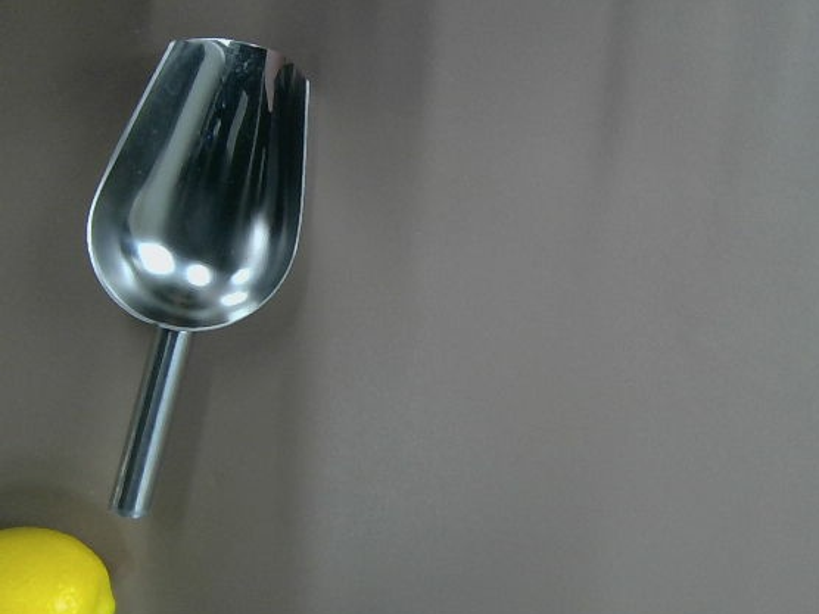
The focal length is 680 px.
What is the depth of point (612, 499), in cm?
40.2
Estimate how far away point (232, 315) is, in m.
0.33
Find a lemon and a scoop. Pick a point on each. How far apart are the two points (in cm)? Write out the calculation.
Lemon: pixel (53, 579), depth ~ 34.5 cm
Scoop: pixel (195, 218), depth ~ 33.8 cm
Gap across the image ~ 19.8 cm
Depth gap = 34.5 - 33.8 = 0.7 cm
Straight-line distance = sqrt(gap across the image**2 + depth gap**2) = sqrt(19.8**2 + 0.7**2) = 19.8 cm
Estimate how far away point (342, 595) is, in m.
0.40
